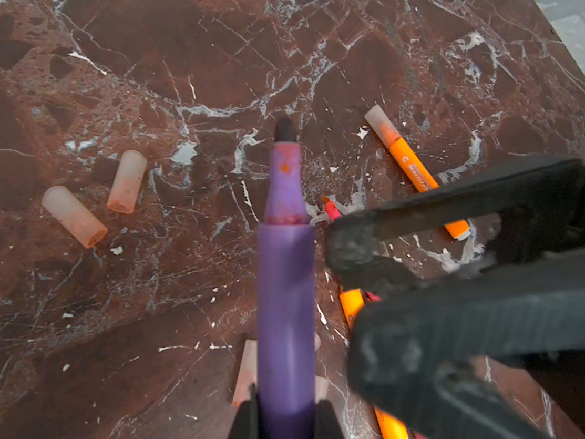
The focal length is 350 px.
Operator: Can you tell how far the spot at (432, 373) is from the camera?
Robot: About 0.060 meters from the camera.
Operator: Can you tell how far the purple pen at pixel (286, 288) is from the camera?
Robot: About 0.086 meters from the camera.
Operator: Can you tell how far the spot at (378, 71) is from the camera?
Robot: About 0.354 meters from the camera.
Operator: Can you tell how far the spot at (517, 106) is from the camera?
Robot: About 0.416 meters from the camera.
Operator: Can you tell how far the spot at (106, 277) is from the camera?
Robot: About 0.212 meters from the camera.
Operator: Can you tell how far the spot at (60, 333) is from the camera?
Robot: About 0.195 meters from the camera.
